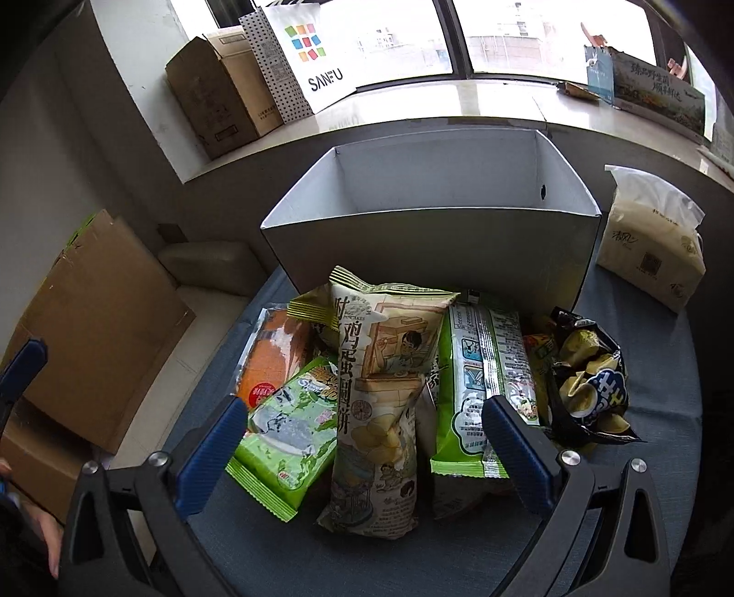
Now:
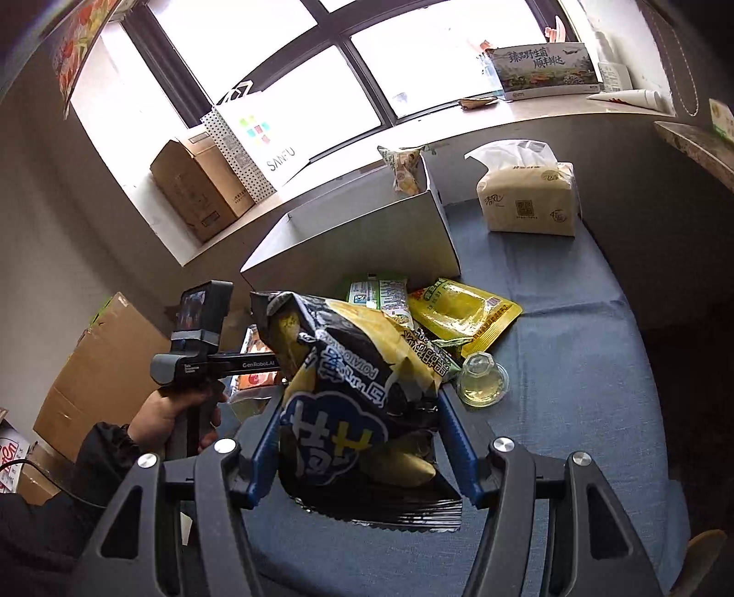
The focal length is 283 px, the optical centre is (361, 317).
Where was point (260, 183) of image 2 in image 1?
[295, 102]
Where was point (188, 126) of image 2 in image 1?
[221, 26]
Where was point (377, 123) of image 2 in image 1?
[449, 69]
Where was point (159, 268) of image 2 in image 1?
[157, 182]
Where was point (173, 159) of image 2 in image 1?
[195, 59]
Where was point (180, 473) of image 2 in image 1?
on the gripper
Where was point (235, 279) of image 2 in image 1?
[242, 209]
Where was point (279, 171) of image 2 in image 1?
[321, 93]
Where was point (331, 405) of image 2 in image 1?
moved
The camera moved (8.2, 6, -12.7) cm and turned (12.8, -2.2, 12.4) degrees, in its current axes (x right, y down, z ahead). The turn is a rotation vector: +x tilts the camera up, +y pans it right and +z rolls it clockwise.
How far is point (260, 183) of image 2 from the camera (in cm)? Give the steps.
Same point in image 1: (295, 102)
Lens distortion: too large to triangulate
Depth by eye ≈ 84.2 cm
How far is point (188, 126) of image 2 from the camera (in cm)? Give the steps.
Same point in image 1: (221, 26)
Lens distortion: too large to triangulate
Depth by eye ≈ 90.1 cm
